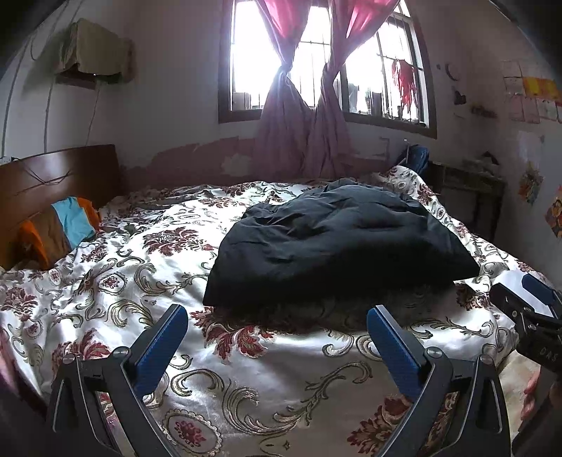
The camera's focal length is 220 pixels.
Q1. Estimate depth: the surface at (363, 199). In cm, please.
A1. 37.7 centimetres

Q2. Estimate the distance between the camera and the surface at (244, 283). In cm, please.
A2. 30.3 centimetres

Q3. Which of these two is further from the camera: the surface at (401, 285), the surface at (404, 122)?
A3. the surface at (404, 122)

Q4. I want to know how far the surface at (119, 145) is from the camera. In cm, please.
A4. 121.0 centimetres

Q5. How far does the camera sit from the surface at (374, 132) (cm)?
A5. 130.9 centimetres

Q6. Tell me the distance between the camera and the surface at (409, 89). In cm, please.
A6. 114.9 centimetres

